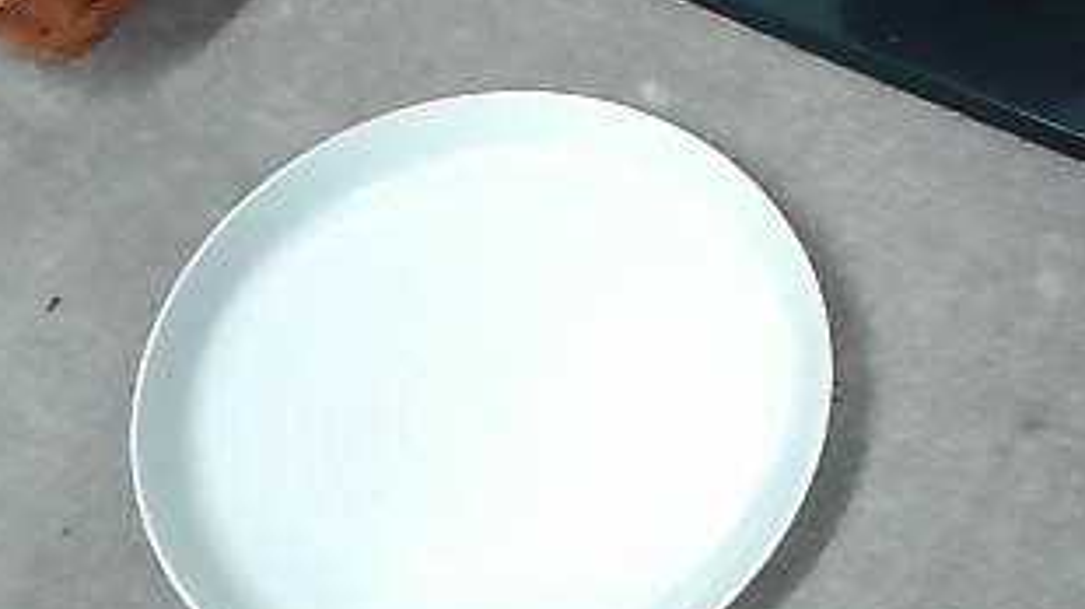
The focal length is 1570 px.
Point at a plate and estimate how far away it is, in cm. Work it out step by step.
Position in the image: (484, 397)
Opposite edges: (134, 406), (827, 406)
Apparent size = 827 − 134 = 693 px
Actual size ≈ 18.4 cm
Distance = focal length × actual size ÷ apparent size = 1570 × 18.4 ÷ 693 = 41.7 cm
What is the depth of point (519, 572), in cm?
39.7
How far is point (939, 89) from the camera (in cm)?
43.5
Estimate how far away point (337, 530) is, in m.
0.414
